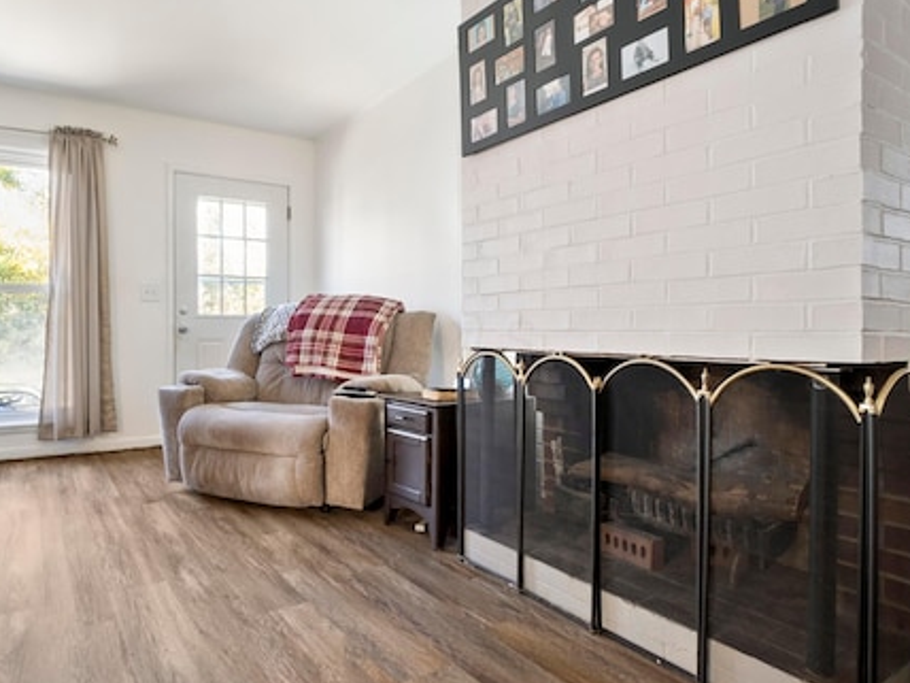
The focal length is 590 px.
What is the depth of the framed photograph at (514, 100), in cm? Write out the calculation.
Endpoints: (515, 82), (516, 126)
True size ≈ 14.5 cm
Apparent size = √((516 - 515)² + (126 - 82)²) = 44 px
Depth = focal length · true size / apparent size = 590 · 14.5 / 44 = 194.4 cm
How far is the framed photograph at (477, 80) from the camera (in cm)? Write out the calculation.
Endpoints: (477, 61), (477, 104)
True size ≈ 15.5 cm
Apparent size = 104 - 61 = 43 px
Depth = focal length · true size / apparent size = 590 · 15.5 / 43 = 212.7 cm
